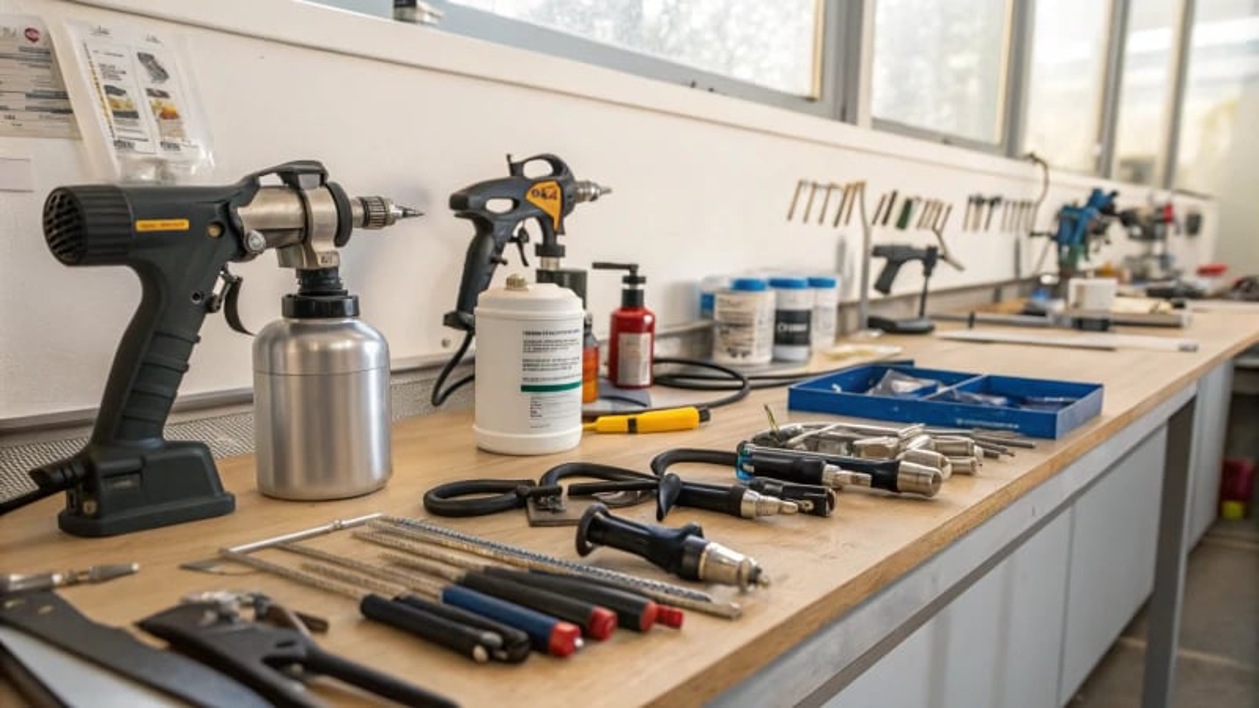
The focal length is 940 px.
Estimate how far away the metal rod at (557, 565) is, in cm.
60.1
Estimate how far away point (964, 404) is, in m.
1.14
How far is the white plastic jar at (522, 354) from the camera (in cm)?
91.4
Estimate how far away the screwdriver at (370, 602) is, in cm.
49.7
